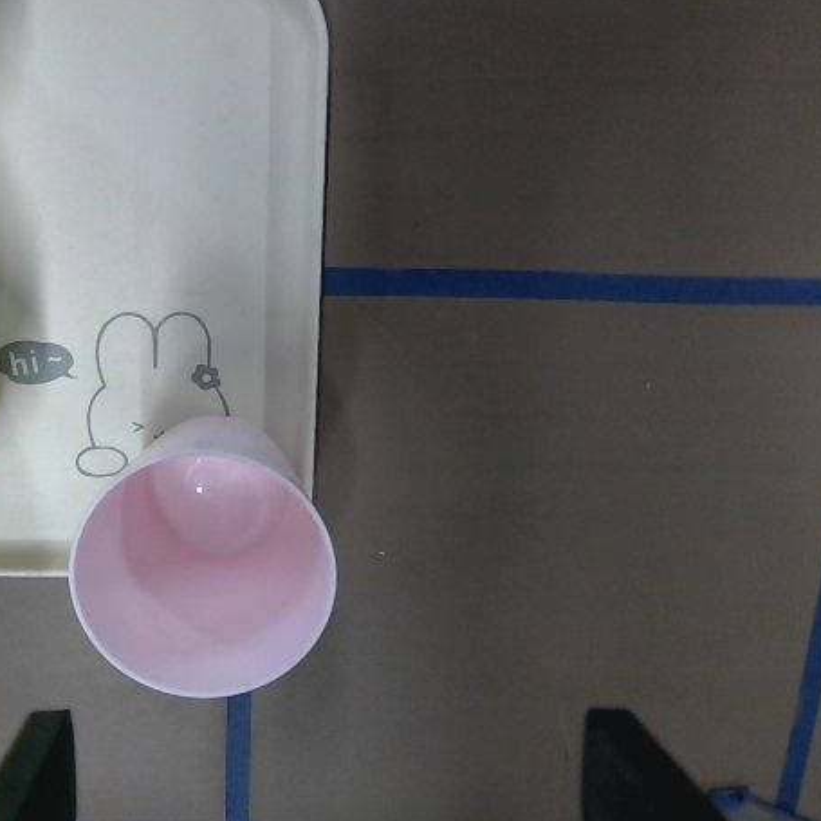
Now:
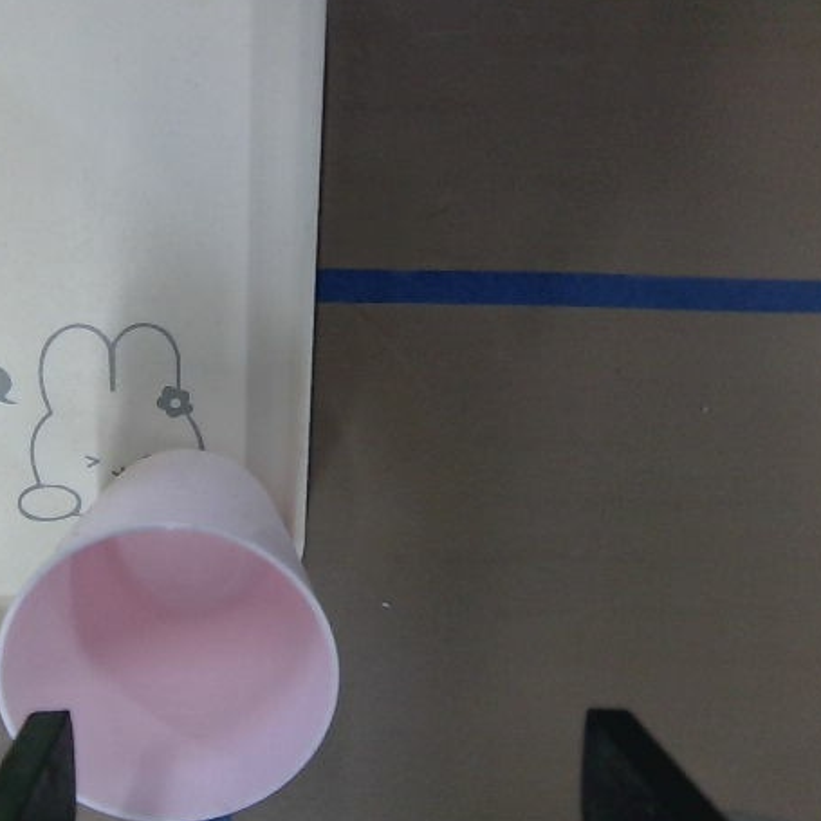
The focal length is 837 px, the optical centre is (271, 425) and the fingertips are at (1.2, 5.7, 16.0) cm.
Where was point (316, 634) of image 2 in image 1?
[318, 550]
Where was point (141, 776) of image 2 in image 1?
[179, 664]
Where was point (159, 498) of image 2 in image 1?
[196, 443]
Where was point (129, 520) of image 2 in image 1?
[174, 455]
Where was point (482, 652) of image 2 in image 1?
[466, 596]
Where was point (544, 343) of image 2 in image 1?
[516, 331]
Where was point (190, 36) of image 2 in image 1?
[221, 82]
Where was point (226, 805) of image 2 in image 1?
[245, 685]
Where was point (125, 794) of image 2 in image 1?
[167, 675]
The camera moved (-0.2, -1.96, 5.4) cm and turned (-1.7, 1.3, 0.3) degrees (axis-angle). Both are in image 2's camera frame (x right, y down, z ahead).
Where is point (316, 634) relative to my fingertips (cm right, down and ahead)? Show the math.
Same point in image 1: (318, 550)
Lens distortion: small
Corrected for the turn = (318, 550) rotated by (1.7, -1.3, -0.3) degrees = (299, 524)
Shift in y = 524 - 634 = -110 px
Pixels from centre = 524 - 425 = 99 px
Depth = (focal length * move down - pixels from centre * move ahead) / shift = (837 * (-1.96) - 99 * 5.4) / (-110) = (-1640.52 - 534.6) / (-110) = -2175.12 / (-110) = 19.8 cm
Right of the camera = (x - centre x) * depth / focal length = (316 - 271) * 19.8 / 837 = 1.1 cm
Down from the camera = (y - centre y) * depth / focal length = (634 - 425) * 19.8 / 837 = 4.9 cm
Offset = (right, down, depth) - fingertips = (1.1, 4.9, 19.8) - (1.2, 5.7, 16.0) = (-0.1, -0.8, 3.8) cm
Is that point where the fingertips would close? no
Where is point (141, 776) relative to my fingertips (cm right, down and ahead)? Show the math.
Same point in image 1: (179, 664)
Lens distortion: small
Corrected for the turn = (179, 664) rotated by (1.7, -1.3, -0.3) degrees = (162, 638)
Shift in y = 638 - 776 = -138 px
Pixels from centre = 638 - 425 = 213 px
Depth = (focal length * move down - pixels from centre * move ahead) / shift = (837 * (-1.96) - 213 * 5.4) / (-138) = (-1640.52 - 1150.2) / (-138) = -2790.72 / (-138) = 20.2 cm
Right of the camera = (x - centre x) * depth / focal length = (141 - 271) * 20.2 / 837 = -3.1 cm
Down from the camera = (y - centre y) * depth / focal length = (776 - 425) * 20.2 / 837 = 8.5 cm
Offset = (right, down, depth) - fingertips = (-3.1, 8.5, 20.2) - (1.2, 5.7, 16.0) = (-4.3, 2.8, 4.2) cm
Is that point where the fingertips would close? no
